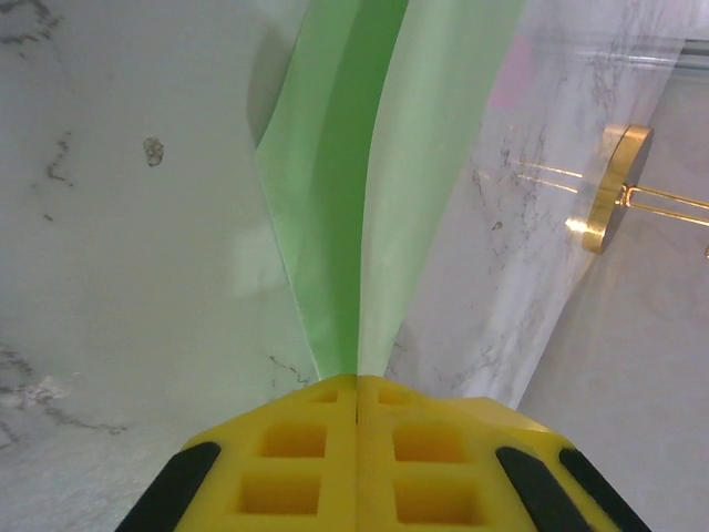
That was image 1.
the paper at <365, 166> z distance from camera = 4.8 inches
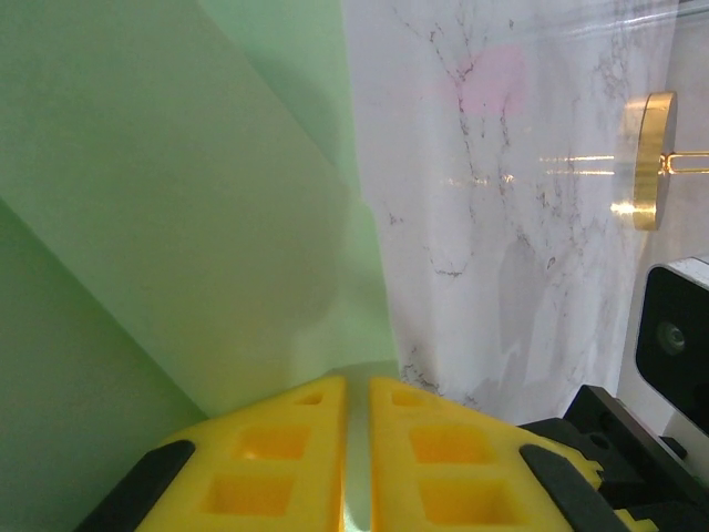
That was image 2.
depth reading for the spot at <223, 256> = 2.8 inches
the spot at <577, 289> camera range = 11.7 inches
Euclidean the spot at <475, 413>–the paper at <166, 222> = 2.3 inches
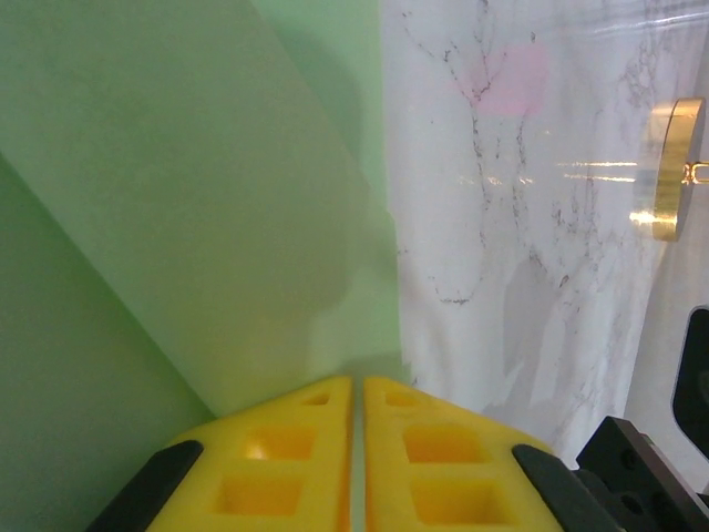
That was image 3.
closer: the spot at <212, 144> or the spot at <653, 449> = the spot at <212, 144>
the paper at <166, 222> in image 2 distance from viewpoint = 2.5 inches
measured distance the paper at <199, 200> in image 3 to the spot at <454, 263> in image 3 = 3.4 inches
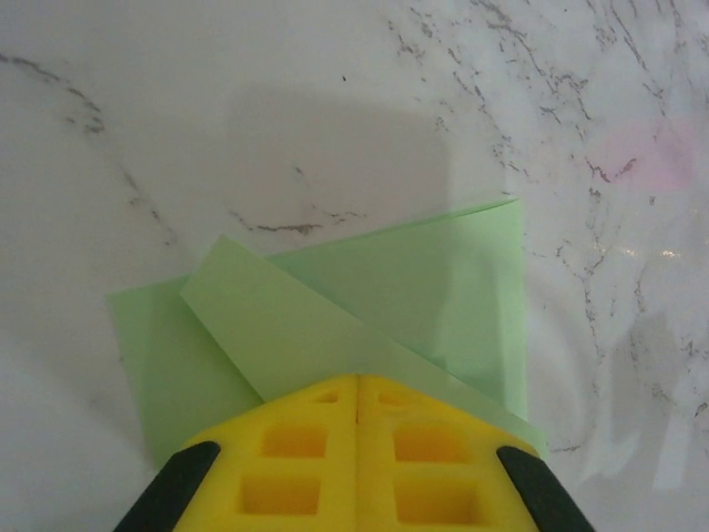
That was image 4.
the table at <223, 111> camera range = 2.8 inches
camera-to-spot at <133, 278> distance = 2.7 inches
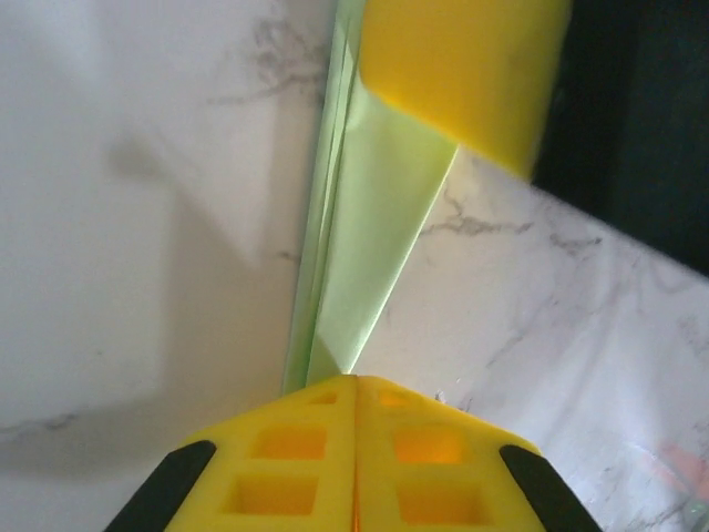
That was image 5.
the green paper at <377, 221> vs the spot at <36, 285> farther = the green paper at <377, 221>
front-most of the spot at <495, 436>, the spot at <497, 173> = the spot at <495, 436>
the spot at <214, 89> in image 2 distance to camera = 2.6 inches
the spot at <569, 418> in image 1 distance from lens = 23.5 inches
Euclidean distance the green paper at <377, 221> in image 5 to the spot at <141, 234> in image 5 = 1.8 inches
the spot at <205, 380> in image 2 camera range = 2.8 inches
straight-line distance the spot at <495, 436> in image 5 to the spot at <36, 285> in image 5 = 2.8 inches
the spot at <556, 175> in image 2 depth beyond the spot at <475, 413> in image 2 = 6.0 inches
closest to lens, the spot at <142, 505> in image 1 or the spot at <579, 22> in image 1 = the spot at <142, 505> in image 1
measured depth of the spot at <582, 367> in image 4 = 5.7 inches
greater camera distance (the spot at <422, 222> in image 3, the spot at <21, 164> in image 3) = the spot at <422, 222> in image 3
